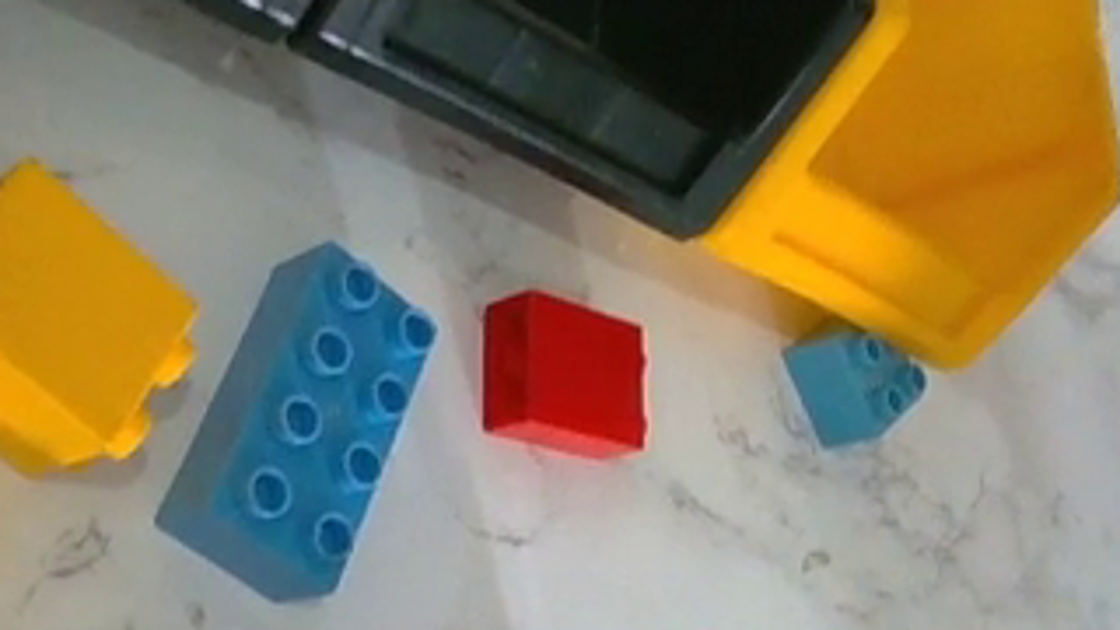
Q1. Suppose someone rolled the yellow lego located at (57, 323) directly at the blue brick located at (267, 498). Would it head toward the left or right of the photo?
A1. Right

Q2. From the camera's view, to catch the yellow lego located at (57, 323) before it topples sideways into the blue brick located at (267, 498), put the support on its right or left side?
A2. Right

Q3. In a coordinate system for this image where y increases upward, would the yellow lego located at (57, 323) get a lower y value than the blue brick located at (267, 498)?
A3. No

